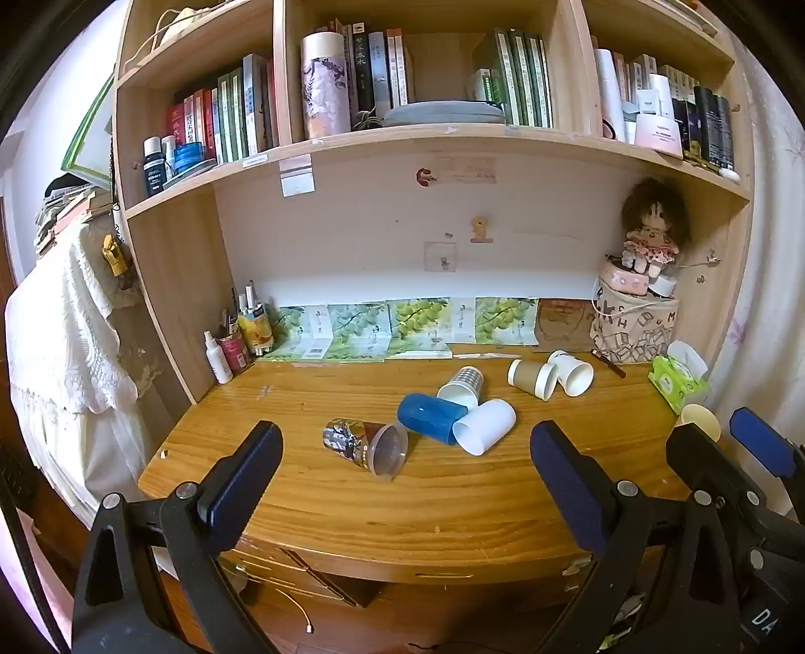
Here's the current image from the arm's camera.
> If a detector's box slid from the white paper cup at (571,372) onto the blue cup at (430,416) by mistake, did it slide left or right?
left
> Suppose a straight sweep across the picture passes the white paper cup at (571,372) and then the blue cup at (430,416). Does it end on the right or left side?
left
> Is the brown paper cup at (532,378)'s pixel x-coordinate greater than half the image width?
yes
> If the brown paper cup at (532,378) gets towed away from the middle of the image, which side goes first, right or left?
right
